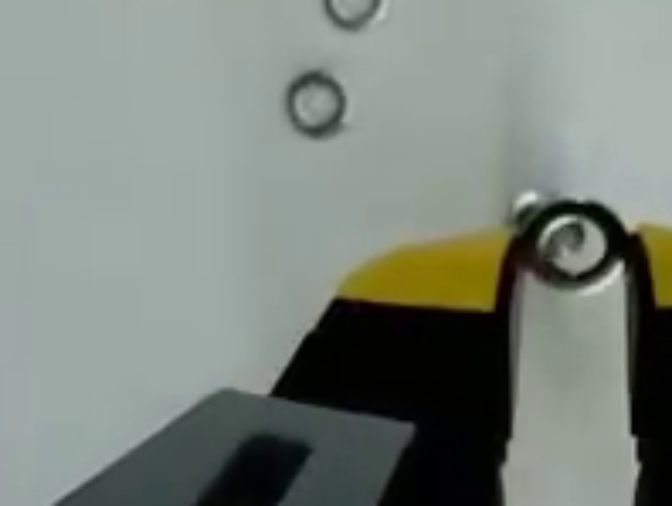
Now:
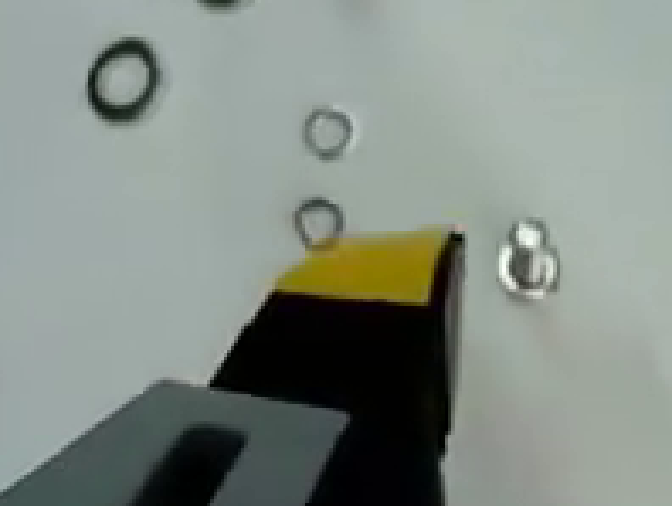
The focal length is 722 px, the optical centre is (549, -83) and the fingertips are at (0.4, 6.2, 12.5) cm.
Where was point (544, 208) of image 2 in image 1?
[583, 147]
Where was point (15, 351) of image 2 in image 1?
out of view
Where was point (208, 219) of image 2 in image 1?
[194, 63]
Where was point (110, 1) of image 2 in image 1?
out of view
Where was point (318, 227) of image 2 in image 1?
[314, 109]
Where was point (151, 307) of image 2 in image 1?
[110, 152]
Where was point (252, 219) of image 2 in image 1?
[243, 75]
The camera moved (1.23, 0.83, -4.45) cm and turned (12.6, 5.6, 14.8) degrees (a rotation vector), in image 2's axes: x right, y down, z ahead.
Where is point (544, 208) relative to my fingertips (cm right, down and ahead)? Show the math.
Same point in image 1: (583, 147)
Lens distortion: too large to triangulate
Estimated depth ≈ 22.2 cm
Right of the camera ≈ -0.2 cm
Down from the camera ≈ 9.5 cm
Offset = (right, down, depth) - fingertips = (-0.2, 9.5, 22.2) - (0.4, 6.2, 12.5) = (-0.6, 3.3, 9.7) cm
Between the fingers? no
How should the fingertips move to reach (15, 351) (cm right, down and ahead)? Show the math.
Same point in image 1: out of view, so can't triangulate
Estimated depth ≈ 16.9 cm
Right of the camera ≈ -19.2 cm
Down from the camera ≈ 15.6 cm
Offset = (right, down, depth) - fingertips = (-19.2, 15.6, 16.9) - (0.4, 6.2, 12.5) = (-19.6, 9.4, 4.4) cm
Between the fingers? no
